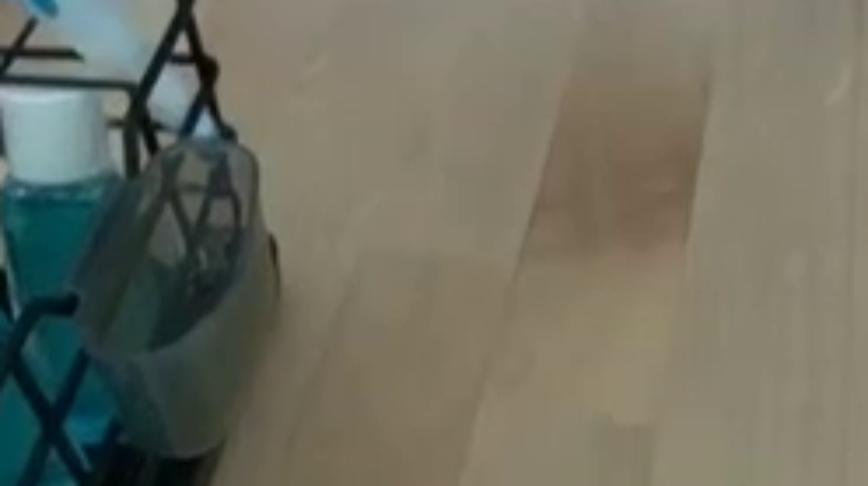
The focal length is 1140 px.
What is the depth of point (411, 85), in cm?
39.5
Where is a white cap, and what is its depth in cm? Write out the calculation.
Pixel: (50, 117)
Endpoints: (8, 136), (106, 136)
Span in the image = 106 − 8 = 98 px
Real span ≈ 2.1 cm
Depth = focal length × real span ÷ span in the image = 1140 × 2.1 ÷ 98 = 24.4 cm
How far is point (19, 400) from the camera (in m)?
0.226
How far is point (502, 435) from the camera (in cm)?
29.9
